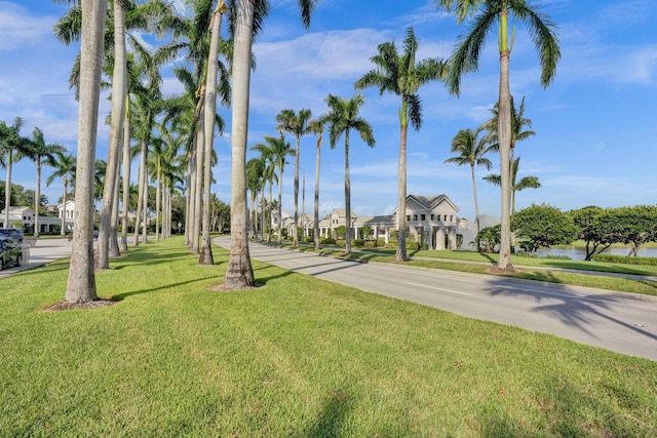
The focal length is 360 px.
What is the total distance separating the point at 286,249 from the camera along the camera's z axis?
37875 mm

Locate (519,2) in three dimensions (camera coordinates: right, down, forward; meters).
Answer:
(8.84, -10.00, 16.66)

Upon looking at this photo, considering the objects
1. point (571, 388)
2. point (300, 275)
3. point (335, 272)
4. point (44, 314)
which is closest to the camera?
point (571, 388)

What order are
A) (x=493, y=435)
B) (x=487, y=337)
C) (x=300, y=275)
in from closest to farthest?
(x=493, y=435)
(x=487, y=337)
(x=300, y=275)

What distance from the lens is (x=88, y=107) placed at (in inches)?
337

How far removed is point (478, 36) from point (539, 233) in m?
21.1

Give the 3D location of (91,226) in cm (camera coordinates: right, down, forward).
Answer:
(-558, 17, 851)

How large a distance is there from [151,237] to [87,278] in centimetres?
6493

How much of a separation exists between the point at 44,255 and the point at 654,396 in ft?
98.8

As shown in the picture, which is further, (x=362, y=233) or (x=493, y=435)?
(x=362, y=233)

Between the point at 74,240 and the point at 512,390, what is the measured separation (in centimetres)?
921

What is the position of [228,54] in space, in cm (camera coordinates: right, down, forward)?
(-645, -1059, 2327)

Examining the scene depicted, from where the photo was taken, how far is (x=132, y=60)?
23.3m

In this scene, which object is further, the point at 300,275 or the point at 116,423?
the point at 300,275

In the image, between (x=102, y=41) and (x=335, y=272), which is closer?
(x=102, y=41)

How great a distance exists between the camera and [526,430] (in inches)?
127

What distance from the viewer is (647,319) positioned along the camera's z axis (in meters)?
7.88

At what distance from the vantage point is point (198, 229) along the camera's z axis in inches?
880

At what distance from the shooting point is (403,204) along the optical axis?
963 inches

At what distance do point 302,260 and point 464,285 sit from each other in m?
13.1

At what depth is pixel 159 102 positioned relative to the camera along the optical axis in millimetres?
27969

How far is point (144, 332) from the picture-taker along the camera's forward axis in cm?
591

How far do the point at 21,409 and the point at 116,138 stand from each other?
47.4 ft
